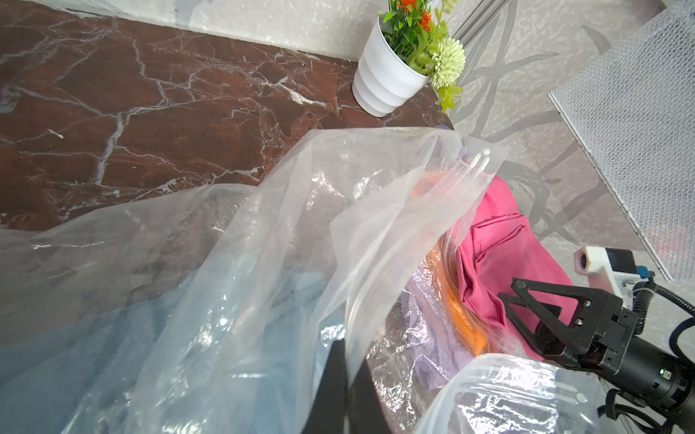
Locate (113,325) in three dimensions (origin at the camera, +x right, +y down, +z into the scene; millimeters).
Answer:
(-180, 80, 187)

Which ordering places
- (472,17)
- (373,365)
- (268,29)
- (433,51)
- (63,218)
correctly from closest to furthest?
(63,218)
(373,365)
(433,51)
(268,29)
(472,17)

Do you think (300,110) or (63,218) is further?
(300,110)

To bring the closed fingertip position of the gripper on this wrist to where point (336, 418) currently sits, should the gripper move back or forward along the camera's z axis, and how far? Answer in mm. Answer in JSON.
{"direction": "back", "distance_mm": 34}

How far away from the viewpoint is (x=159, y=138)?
26.8 cm

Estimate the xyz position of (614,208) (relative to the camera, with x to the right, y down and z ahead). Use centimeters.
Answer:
(53.6, -1.3, 48.2)

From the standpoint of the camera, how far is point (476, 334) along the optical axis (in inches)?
12.59

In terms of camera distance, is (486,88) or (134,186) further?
(486,88)

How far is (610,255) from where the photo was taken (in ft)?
0.968

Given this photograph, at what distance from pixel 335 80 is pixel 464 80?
0.401 meters

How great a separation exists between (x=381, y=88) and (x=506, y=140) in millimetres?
387

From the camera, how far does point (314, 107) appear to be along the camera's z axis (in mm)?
405

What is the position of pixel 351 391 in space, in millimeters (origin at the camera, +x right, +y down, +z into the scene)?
(1, 48, 70)

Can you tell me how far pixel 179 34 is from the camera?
1.076ft

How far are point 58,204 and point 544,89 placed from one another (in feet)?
2.598

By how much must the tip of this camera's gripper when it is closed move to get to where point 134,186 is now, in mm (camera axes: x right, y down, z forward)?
(-209, -77, 144)

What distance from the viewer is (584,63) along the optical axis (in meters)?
0.476

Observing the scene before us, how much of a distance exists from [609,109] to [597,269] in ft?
1.140

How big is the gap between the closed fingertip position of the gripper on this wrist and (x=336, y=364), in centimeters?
1.7

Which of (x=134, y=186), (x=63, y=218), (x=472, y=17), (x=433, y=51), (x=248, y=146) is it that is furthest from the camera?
(x=472, y=17)

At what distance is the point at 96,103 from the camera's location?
9.83 inches

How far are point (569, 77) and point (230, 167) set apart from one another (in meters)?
0.663

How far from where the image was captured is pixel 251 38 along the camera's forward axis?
0.405 m

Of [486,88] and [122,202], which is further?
[486,88]

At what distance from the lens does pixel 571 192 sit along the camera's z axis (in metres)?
0.527

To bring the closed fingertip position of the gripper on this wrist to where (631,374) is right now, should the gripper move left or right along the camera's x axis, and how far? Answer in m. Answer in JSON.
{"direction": "right", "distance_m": 0.256}
